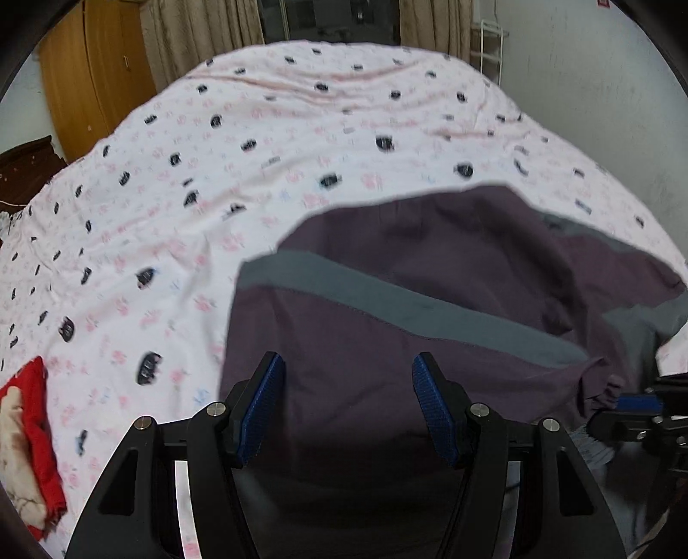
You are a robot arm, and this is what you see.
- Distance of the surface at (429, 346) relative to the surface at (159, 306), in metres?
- roughly 0.232 m
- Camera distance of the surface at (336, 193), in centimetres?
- roughly 27.7 cm
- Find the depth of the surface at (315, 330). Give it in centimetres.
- roughly 13.1 cm
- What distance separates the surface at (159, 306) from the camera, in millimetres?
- roughly 206 mm
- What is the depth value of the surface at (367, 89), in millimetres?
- roughly 507 mm
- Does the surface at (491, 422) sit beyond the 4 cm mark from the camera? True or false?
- true
